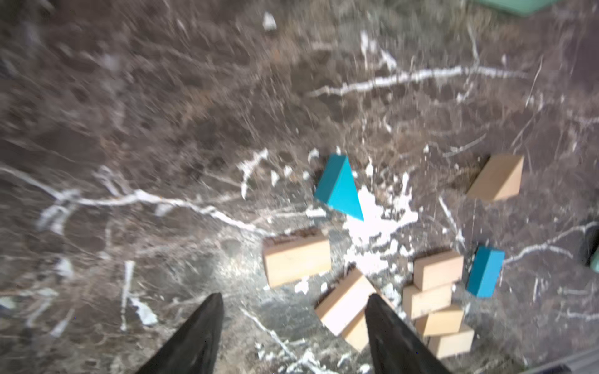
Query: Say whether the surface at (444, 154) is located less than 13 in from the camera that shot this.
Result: yes
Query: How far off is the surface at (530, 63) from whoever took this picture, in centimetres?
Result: approximately 24.2 cm
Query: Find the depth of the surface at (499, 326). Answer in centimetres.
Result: approximately 31.7 cm
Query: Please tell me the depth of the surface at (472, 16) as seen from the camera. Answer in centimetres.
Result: approximately 20.9 cm
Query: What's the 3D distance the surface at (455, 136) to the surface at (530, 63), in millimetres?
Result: approximately 127 mm
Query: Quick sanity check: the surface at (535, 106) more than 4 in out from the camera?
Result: yes
